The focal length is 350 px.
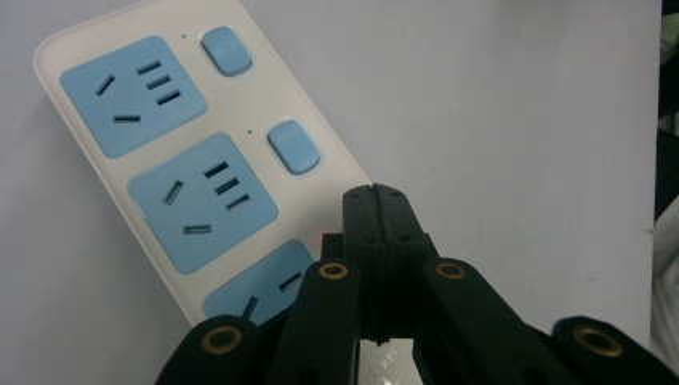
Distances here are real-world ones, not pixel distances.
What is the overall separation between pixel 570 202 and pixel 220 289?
162mm

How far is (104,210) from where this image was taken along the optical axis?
0.129 m

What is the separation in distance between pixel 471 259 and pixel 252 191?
9.8 cm

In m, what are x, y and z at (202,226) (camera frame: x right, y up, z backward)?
(-0.042, -0.010, -0.105)

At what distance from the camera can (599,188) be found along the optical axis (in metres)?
0.171

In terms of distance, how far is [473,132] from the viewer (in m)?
0.166

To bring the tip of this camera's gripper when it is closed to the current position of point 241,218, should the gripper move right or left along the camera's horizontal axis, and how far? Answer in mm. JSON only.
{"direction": "left", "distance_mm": 40}

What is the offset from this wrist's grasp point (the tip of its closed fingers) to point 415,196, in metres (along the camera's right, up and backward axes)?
(0.024, 0.006, -0.039)

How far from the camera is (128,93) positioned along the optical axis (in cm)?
11.2

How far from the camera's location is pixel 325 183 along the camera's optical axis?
0.116 meters

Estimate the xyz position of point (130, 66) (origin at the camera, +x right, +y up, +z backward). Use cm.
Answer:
(-6.9, 4.2, -11.4)

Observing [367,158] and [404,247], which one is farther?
[367,158]

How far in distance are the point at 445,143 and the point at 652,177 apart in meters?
0.115

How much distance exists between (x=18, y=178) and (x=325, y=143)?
11.4 cm

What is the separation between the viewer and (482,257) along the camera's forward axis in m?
0.151

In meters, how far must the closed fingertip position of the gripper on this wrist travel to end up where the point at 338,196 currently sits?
0.012

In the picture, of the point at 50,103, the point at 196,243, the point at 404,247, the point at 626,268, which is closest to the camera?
the point at 404,247

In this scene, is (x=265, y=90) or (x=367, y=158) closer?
(x=265, y=90)

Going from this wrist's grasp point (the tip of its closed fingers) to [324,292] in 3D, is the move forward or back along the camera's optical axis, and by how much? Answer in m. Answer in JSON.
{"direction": "back", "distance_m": 0.050}

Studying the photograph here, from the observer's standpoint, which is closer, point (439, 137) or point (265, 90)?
point (265, 90)

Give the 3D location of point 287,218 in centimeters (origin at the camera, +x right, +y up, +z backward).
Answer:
(-1.7, -0.8, -11.1)

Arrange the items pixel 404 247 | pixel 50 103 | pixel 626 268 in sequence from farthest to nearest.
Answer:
1. pixel 626 268
2. pixel 50 103
3. pixel 404 247

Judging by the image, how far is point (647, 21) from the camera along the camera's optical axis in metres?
0.209

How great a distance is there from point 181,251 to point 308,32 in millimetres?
116

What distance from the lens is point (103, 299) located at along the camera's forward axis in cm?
12.2

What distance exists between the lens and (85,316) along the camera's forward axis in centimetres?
12.0
